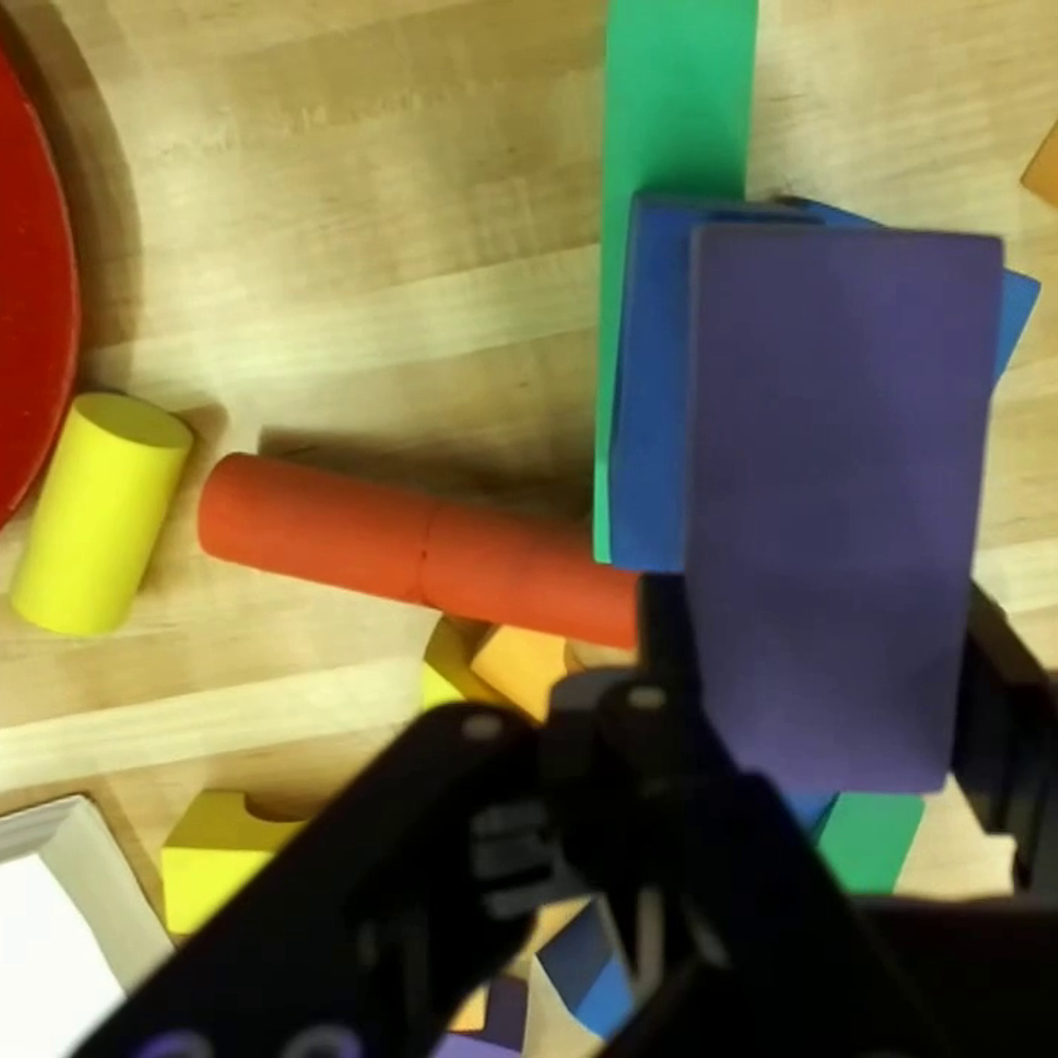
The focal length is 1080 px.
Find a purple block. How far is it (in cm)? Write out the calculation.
Pixel: (845, 318)
Edge pixels: (831, 788), (849, 230)
Apparent size = √((849 − 831)² + (788 − 230)²) = 558 px
True size ≈ 7.4 cm
Distance = focal length × true size / apparent size = 1080 × 7.4 / 558 = 14.3 cm
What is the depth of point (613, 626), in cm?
33.3
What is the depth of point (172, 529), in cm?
38.7
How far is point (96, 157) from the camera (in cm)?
34.6
